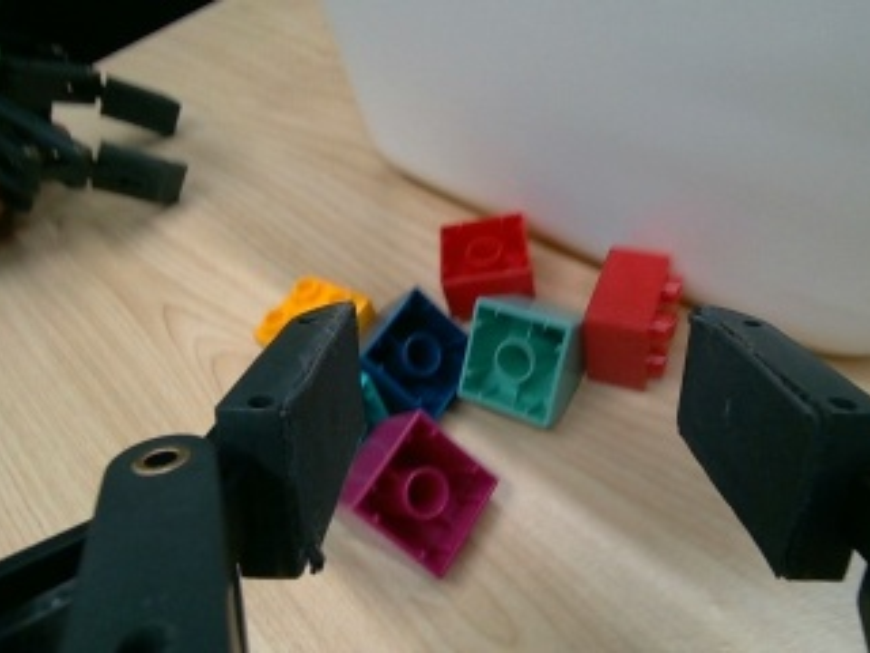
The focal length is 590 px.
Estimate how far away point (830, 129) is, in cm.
12.5
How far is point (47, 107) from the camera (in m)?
0.320
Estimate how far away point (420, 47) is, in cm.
19.9
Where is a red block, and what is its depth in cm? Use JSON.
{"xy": [629, 316], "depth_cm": 16.7}
